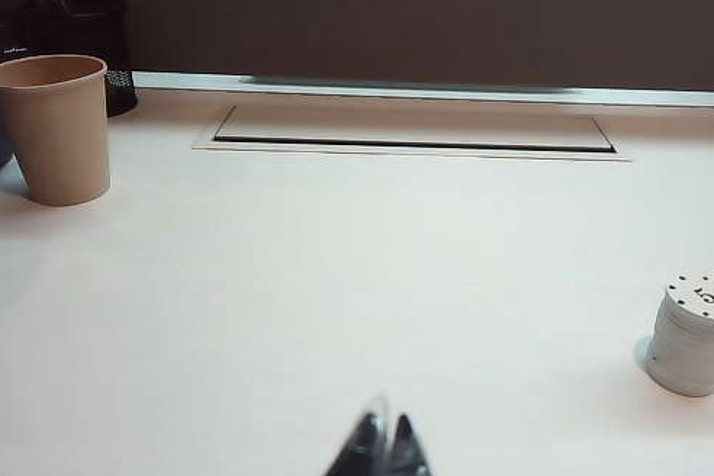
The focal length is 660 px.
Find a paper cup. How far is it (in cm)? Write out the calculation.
Pixel: (54, 128)
Endpoints: (50, 55), (50, 205)
Span in pixels = 205 - 55 = 150 px
Real span ≈ 11.1 cm
Distance from the camera = focal length * real span / span in pixels = 660 * 11.1 / 150 = 48.8 cm
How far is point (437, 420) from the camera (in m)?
0.32
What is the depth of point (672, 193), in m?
0.55
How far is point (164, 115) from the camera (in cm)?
64.6
